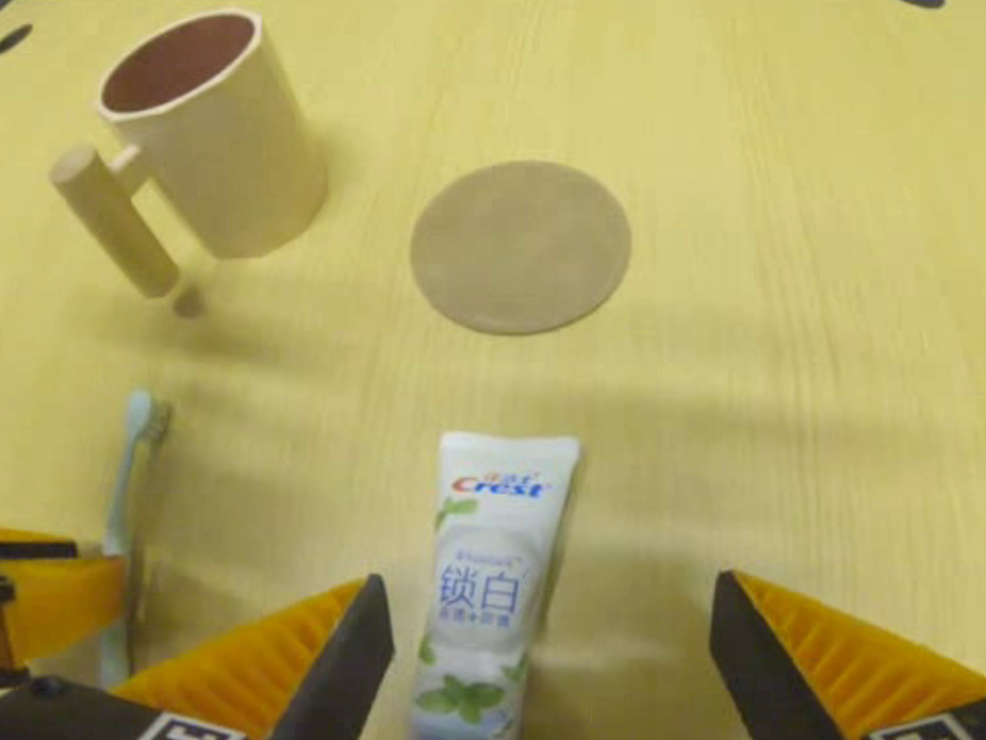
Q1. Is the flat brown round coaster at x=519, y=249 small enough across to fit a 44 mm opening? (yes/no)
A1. No

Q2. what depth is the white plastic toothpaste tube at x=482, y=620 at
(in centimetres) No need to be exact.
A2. 15

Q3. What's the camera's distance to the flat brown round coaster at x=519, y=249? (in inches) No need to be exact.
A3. 10

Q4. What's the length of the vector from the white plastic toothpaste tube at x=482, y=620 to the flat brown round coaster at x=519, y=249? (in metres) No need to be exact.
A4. 0.15

